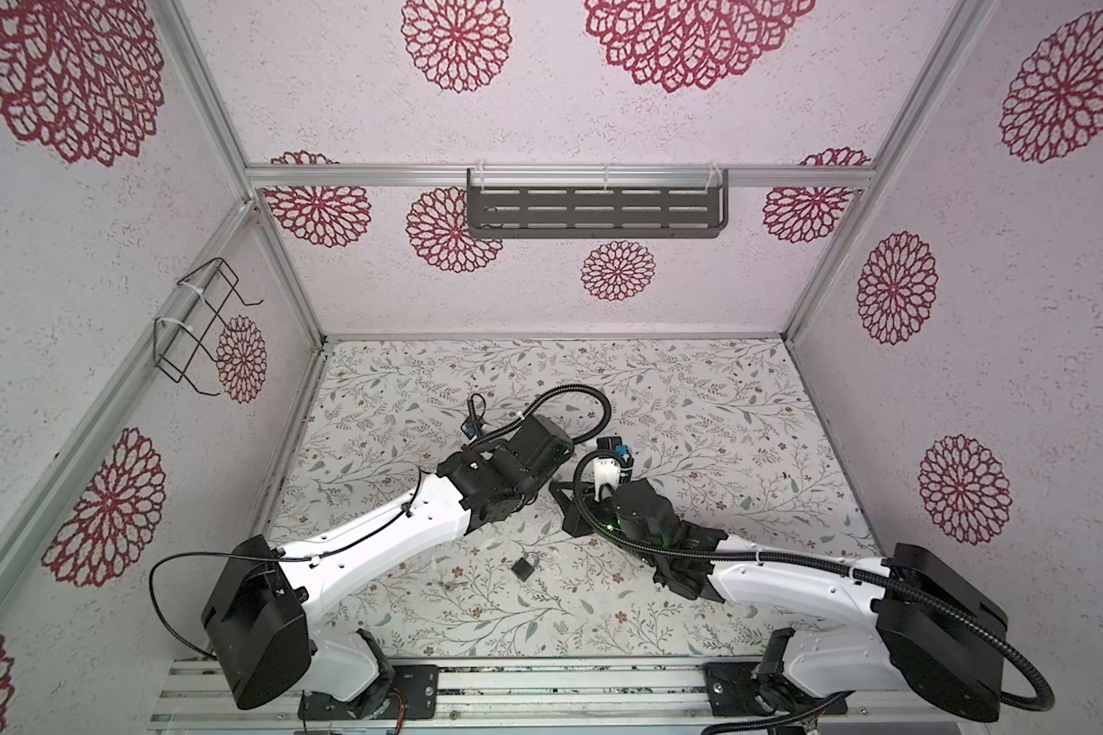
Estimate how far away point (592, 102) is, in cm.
86.5
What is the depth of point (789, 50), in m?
0.808
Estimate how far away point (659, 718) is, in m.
0.750
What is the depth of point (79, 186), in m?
0.620
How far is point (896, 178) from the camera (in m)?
0.929
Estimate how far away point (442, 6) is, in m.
0.758
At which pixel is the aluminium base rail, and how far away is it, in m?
(478, 693), 0.767 m
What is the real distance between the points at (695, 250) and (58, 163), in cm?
105.3
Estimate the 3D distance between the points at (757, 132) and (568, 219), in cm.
36.9
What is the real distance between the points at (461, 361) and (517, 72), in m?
0.604
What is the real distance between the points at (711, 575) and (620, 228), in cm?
63.7
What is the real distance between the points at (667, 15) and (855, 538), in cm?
94.1
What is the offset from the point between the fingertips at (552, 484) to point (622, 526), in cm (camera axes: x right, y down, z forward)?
8.2, 1.9, -17.0
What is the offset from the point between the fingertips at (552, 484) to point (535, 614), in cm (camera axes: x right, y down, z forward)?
-2.7, 22.1, 2.5
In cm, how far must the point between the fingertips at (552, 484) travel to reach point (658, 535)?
22.9
